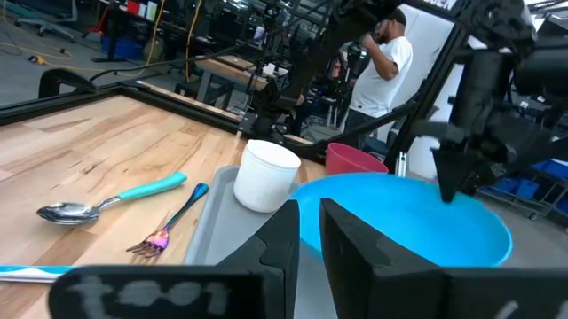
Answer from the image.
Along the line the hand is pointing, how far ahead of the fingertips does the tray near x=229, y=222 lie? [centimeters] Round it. Something like 25 centimeters.
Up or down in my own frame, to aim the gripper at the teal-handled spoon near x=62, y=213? Go down.
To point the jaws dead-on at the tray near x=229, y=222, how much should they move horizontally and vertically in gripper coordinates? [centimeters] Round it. Go 9 centimeters left and 16 centimeters down.
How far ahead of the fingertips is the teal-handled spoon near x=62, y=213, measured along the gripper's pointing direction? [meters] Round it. 0.15 meters in the pointing direction.
